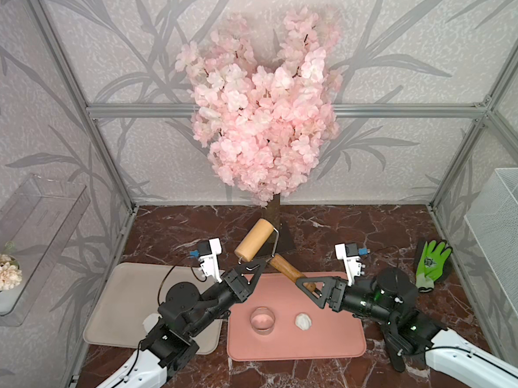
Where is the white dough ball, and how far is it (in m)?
(303, 321), 0.899 m
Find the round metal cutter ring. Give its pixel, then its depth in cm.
(262, 318), 93.7 cm
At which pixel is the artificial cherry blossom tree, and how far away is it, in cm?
(264, 125), 64.4 cm
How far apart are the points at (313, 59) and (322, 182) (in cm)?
67.9
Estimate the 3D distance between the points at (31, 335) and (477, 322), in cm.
119.0
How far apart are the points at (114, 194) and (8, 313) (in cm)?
69.4
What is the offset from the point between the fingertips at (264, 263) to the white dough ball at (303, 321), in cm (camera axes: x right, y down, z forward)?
10.5, 18.5, 20.8
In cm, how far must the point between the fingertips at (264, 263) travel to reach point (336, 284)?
15.6
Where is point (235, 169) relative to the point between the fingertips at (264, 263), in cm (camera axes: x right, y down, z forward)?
-6.4, -20.3, 0.9
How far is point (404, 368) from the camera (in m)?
0.842
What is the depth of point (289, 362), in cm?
86.0
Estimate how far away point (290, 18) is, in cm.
62.6
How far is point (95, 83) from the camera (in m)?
0.910
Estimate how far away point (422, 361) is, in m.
0.570
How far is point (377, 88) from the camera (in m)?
0.938
